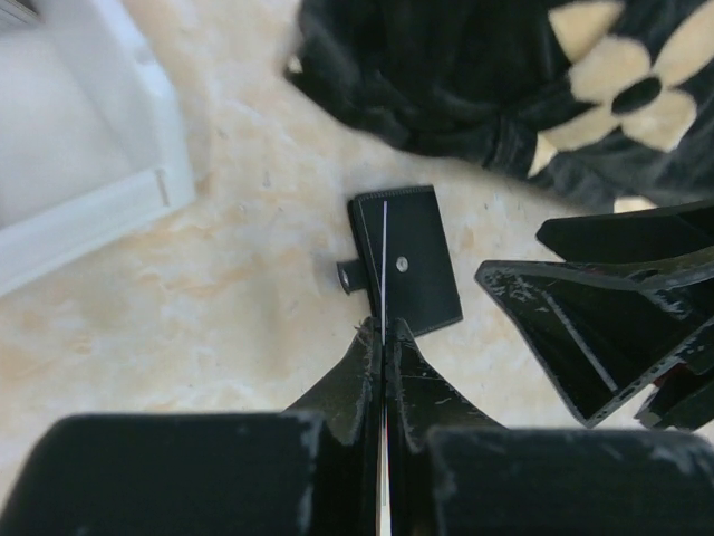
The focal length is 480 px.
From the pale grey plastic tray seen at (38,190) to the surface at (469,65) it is 25.3 cm.
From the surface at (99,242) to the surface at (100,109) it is 7.3 cm.
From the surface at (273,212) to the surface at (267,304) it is 5.8 cm.
